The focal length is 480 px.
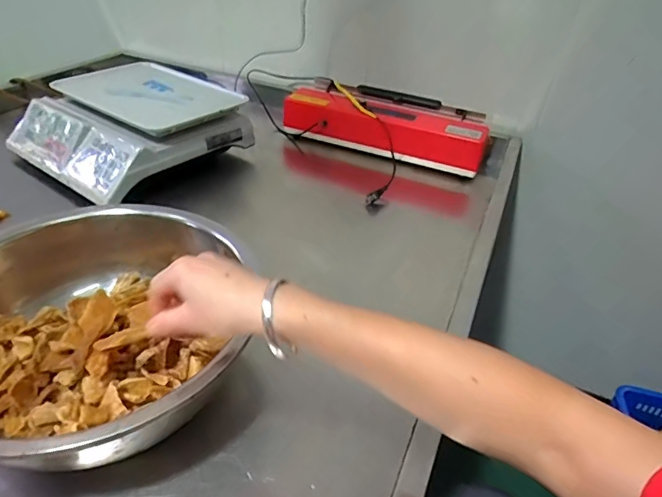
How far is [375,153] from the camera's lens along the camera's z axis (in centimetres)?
98.5

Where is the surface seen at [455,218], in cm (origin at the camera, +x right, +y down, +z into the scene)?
(26.7, -6.4, 103.2)

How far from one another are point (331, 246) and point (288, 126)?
29.7 centimetres

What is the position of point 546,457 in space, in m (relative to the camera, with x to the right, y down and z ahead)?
(0.138, 0.134, 0.308)

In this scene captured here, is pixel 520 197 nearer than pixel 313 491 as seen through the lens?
No

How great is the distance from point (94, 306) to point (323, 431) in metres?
0.276

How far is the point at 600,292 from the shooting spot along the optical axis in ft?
4.036

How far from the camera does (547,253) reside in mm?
1295

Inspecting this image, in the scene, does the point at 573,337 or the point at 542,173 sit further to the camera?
the point at 573,337

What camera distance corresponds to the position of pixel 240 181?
3.480 ft

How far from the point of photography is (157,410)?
397 millimetres

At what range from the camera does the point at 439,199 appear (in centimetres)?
102.2

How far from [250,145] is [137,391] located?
629mm

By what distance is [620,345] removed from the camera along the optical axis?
1305 mm

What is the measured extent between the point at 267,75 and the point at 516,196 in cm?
69.8

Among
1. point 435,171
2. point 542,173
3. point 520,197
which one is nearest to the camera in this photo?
point 435,171

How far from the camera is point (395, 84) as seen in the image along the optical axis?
1173 millimetres

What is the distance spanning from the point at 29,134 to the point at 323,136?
1.873 ft

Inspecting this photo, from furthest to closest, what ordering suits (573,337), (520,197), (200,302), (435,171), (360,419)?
1. (573,337)
2. (520,197)
3. (435,171)
4. (360,419)
5. (200,302)

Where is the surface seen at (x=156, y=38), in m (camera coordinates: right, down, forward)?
(-0.491, -0.589, 1.353)

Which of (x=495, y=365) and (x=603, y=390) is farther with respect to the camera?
(x=603, y=390)

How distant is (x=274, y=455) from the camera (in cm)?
48.3

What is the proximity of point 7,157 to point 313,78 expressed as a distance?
66.9cm
